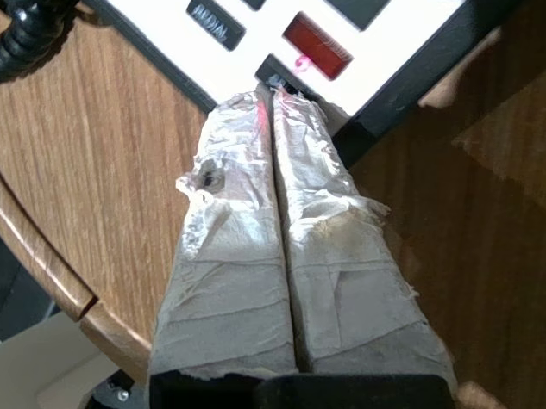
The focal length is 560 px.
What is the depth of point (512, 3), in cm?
9.4
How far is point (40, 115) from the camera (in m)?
0.217
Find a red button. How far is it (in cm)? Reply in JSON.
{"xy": [316, 45], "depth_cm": 11.6}
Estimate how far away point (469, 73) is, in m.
0.136
